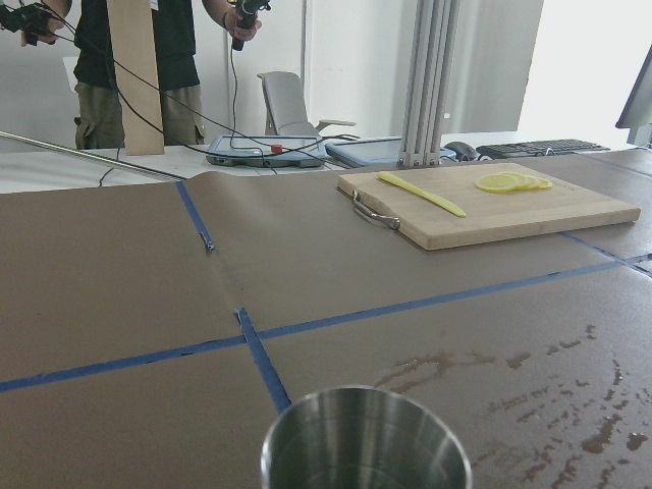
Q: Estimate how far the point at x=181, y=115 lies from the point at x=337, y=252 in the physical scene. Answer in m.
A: It comes to 1.268 metres.
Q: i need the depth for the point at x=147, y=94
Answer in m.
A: Looks like 1.150 metres.
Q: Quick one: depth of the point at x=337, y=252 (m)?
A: Looks like 0.488 metres.
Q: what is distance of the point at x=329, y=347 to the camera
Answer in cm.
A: It's 34.1 centimetres away.
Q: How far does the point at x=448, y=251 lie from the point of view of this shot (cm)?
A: The depth is 50.3 centimetres.
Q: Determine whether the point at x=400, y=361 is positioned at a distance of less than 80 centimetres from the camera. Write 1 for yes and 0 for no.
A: 1
